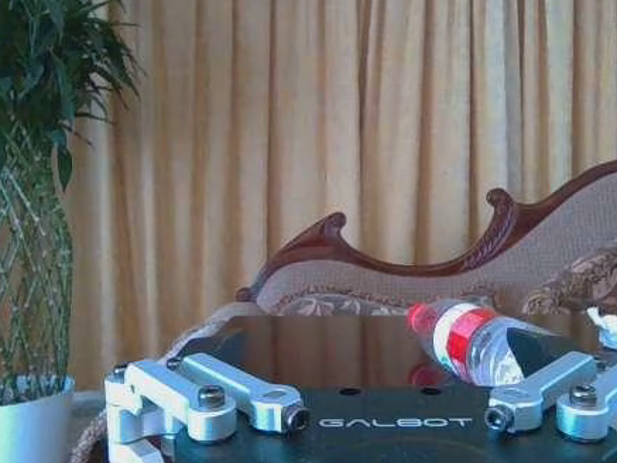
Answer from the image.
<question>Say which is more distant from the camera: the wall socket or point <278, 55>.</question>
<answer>I can't tell, because I don't see any wall socket.</answer>
